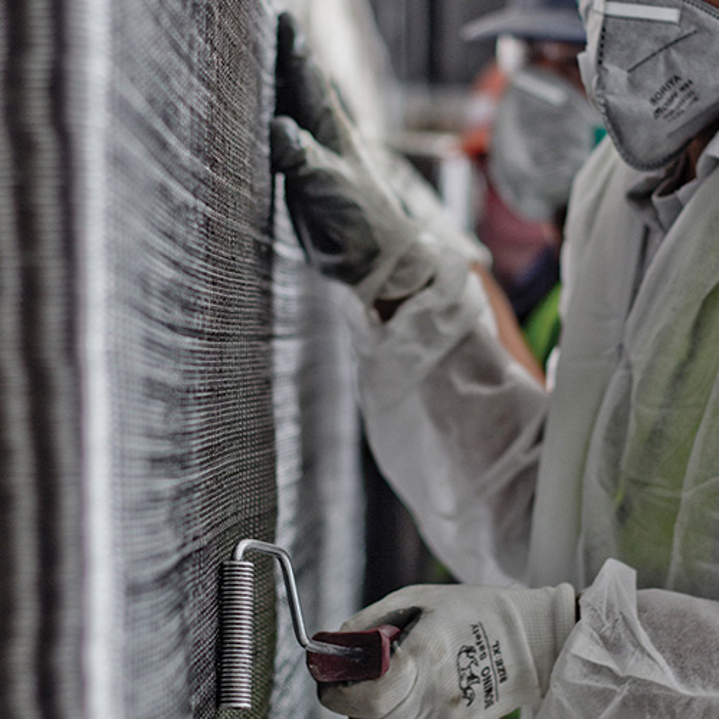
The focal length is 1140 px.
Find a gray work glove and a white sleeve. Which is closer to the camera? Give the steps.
Gray work glove: at (338, 184), depth ~ 77.2 cm
White sleeve: at (455, 423), depth ~ 87.9 cm
Compare the depths: 77.2 < 87.9
Closer: gray work glove
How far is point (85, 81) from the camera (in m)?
0.499
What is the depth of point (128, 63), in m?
0.518
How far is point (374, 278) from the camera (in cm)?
81.6
